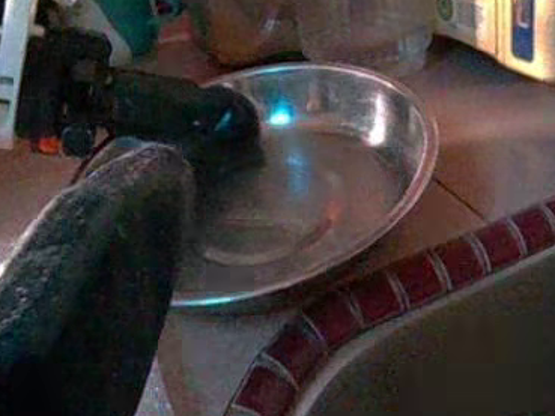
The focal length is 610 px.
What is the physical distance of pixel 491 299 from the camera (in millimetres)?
253

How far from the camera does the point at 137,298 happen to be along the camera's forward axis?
3.13 inches

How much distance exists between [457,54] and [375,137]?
0.148 m

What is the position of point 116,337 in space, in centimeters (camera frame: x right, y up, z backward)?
(-1.8, -1.5, -7.4)

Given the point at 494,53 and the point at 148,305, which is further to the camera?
the point at 494,53

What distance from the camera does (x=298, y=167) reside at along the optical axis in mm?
313

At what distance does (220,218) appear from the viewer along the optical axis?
29.7cm

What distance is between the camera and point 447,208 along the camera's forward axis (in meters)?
0.275

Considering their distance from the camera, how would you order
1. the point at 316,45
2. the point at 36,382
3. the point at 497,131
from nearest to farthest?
the point at 36,382
the point at 497,131
the point at 316,45

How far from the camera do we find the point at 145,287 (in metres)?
0.082

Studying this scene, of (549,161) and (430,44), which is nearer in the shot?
(549,161)

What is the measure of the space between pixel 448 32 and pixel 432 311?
0.731ft

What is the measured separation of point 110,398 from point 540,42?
1.001ft

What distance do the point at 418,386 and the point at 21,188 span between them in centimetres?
26.2

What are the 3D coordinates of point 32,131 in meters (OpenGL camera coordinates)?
(-0.110, 0.036, -0.285)

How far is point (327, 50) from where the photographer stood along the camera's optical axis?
16.29 inches

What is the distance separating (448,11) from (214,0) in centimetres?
16.7

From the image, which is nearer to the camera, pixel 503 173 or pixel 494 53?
pixel 503 173

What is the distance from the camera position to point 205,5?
1.445 ft

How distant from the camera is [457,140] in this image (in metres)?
0.322

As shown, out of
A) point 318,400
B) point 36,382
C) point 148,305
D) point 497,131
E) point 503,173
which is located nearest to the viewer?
point 36,382

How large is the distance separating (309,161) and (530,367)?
147mm

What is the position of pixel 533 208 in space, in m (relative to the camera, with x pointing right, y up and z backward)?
(0.116, 0.000, -0.262)
